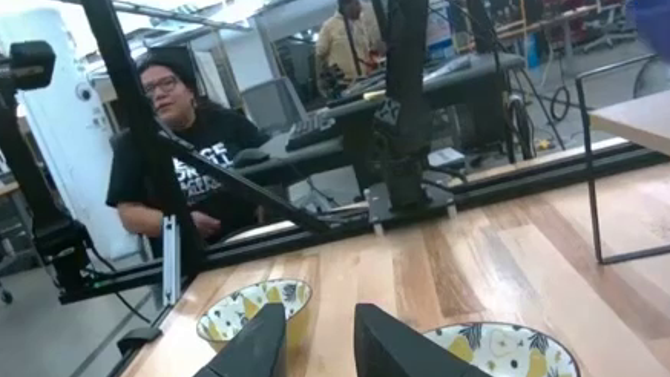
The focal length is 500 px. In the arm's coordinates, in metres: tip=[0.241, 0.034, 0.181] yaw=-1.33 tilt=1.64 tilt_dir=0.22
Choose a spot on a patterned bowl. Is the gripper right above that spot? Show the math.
Patterned bowl: pixel (509, 351)
Where the gripper would land: below the picture
Error right in the picture ≈ 0.114 m
Error up in the picture ≈ 0.195 m
Picture right, in the arm's axes = (cos(yaw), sin(yaw)) = (cos(-1.33), sin(-1.33)) = (0.238, -0.971)
Picture up, in the arm's axes = (-sin(yaw), cos(yaw)) = (0.971, 0.238)
Move = error right * picture right + error up * picture up = 0.114 * (0.238, -0.971) + 0.195 * (0.971, 0.238) = (0.216, -0.064) m
Target = tip + move = (0.241, 0.034) + (0.216, -0.064) = (0.457, -0.030) m
Distance to move = sqrt(0.216^2 + (-0.064)^2) = 0.225 m
Lined up (within 0.02 m)? 0.225 >= 0.02, so no
